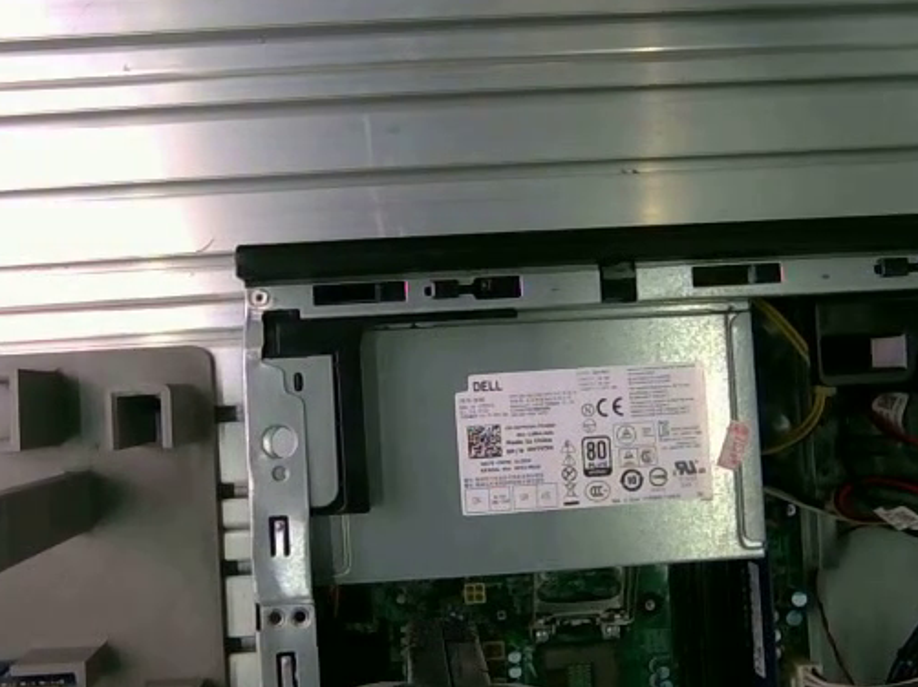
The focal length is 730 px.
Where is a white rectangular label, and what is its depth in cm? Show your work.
Location: (586, 437)
Edge pixels: (459, 446), (707, 428)
Size in pixels = √((707 - 459)² + (446 - 428)²) = 249 px
Real size ≈ 7.6 cm
Distance = focal length × real size / size in pixels = 730 × 7.6 / 249 = 22.3 cm
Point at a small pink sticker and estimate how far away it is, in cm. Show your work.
Location: (736, 444)
Edge pixels: (727, 469), (743, 422)
Size in pixels = √((743 - 727)² + (469 - 422)²) = 50 px
Real size ≈ 1.5 cm
Distance = focal length × real size / size in pixels = 730 × 1.5 / 50 = 21.9 cm
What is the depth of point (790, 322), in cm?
28.6
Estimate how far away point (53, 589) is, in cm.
36.3
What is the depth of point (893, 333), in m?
0.23
